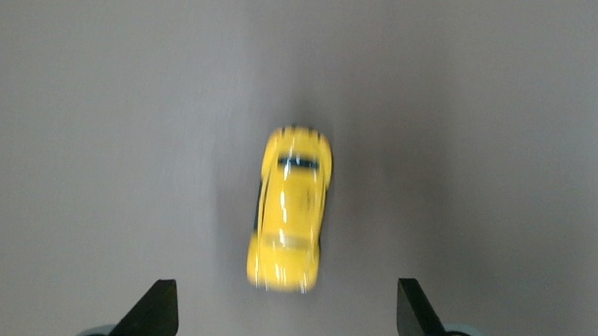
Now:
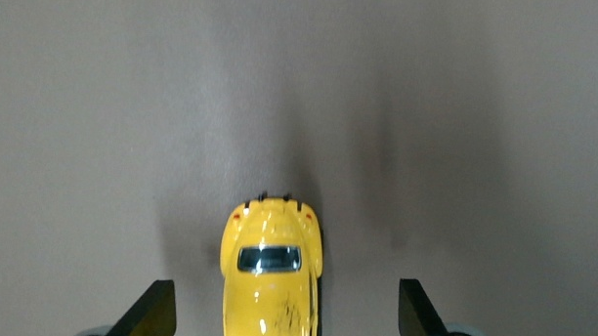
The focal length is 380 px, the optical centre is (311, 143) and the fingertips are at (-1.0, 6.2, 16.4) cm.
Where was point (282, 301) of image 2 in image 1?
[306, 189]
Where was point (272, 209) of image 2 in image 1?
[301, 134]
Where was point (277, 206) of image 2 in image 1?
[304, 132]
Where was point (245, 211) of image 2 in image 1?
[282, 132]
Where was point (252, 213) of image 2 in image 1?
[287, 134]
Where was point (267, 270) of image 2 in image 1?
[298, 167]
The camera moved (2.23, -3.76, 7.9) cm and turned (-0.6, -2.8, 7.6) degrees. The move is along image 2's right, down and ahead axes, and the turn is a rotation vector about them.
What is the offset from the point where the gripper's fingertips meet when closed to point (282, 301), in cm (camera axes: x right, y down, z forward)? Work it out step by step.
Match in image 1: (306, 189)
Lens distortion: small
Without the rotation = (306, 189) rotated by (0.6, 2.8, -7.6) degrees = (330, 184)
Parallax in y = 184 − 301 = -117 px
Pixels from centre = 184 − 143 = 41 px
Depth = (focal length × move down − pixels from centre × move ahead) / parallax = (380 × (-3.76) − 41 × 7.9) / (-117) = (-1428.8 − 323.9) / (-117) = -1752.7 / (-117) = 15.0 cm
Right of the camera = (x − centre x) × depth / focal length = (282 − 311) × 15.0 / 380 = -1.1 cm
Down from the camera = (y − centre y) × depth / focal length = (301 − 143) × 15.0 / 380 = 6.2 cm
From the fingertips = (right, down, depth) − fingertips = (-1.1, 6.2, 15.0) − (-1.0, 6.2, 16.4) = (-0.1, 0.0, -1.4) cm
Is that point where the fingertips would close? yes
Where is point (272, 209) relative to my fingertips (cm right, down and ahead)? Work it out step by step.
Match in image 1: (301, 134)
Lens distortion: small
Without the rotation = (301, 134) rotated by (0.6, 2.8, -7.6) degrees = (318, 130)
Parallax in y = 130 − 209 = -79 px
Pixels from centre = 130 − 143 = -13 px
Depth = (focal length × move down − pixels from centre × move ahead) / parallax = (380 × (-3.76) − (-13) × 7.9) / (-79) = (-1428.8 − (-102.7)) / (-79) = -1326.1 / (-79) = 16.8 cm
Right of the camera = (x − centre x) × depth / focal length = (272 − 311) × 16.8 / 380 = -1.7 cm
Down from the camera = (y − centre y) × depth / focal length = (209 − 143) × 16.8 / 380 = 2.9 cm
From the fingertips = (right, down, depth) − fingertips = (-1.7, 2.9, 16.8) − (-1.0, 6.2, 16.4) = (-0.7, -3.3, 0.4) cm
Is that point where the fingertips would close? no
